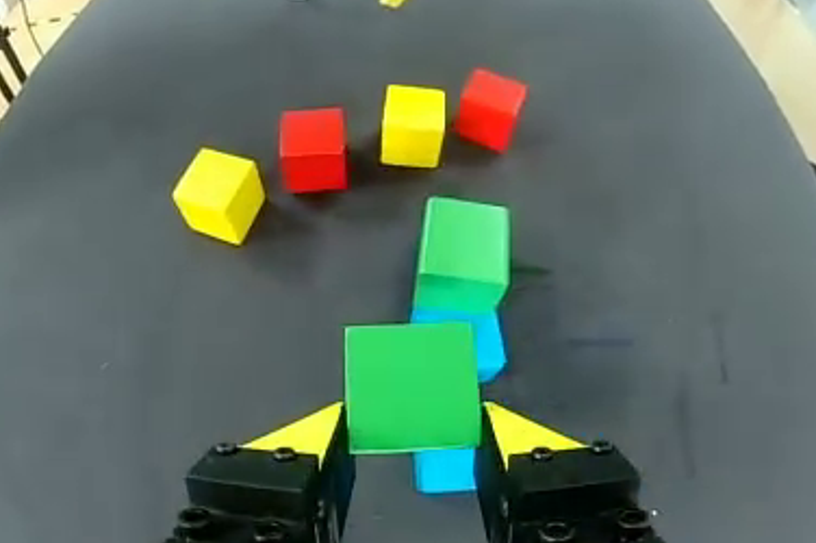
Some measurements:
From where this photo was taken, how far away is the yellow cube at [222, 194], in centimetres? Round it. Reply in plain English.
Along the camera's viewing axis, the yellow cube at [222, 194] is 19 cm out.
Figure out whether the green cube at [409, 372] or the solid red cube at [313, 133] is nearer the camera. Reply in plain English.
Of the solid red cube at [313, 133] and the green cube at [409, 372], the camera is closer to the green cube.
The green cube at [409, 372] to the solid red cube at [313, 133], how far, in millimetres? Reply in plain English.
Going straight from the green cube at [409, 372] to the solid red cube at [313, 133] covers 147 mm.
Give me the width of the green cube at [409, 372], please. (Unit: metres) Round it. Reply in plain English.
The real-world width of the green cube at [409, 372] is close to 0.03 m.
